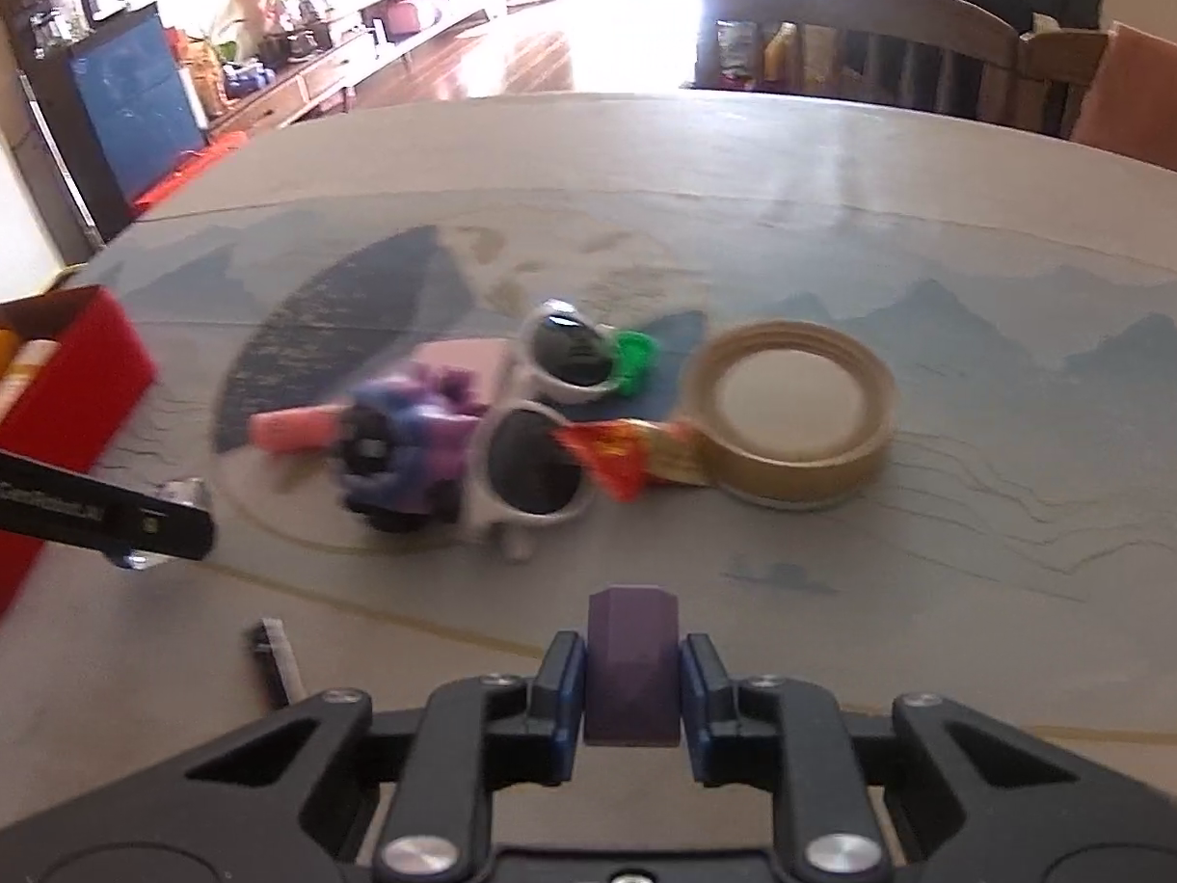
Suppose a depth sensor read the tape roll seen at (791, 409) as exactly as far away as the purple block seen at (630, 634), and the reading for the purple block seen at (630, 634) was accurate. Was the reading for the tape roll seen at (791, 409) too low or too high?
too low
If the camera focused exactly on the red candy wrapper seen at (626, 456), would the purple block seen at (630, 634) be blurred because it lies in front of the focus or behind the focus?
in front of the focus
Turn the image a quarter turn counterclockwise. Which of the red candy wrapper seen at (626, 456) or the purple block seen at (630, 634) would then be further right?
the purple block
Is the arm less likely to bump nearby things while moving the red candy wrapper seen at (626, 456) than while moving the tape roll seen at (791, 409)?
yes
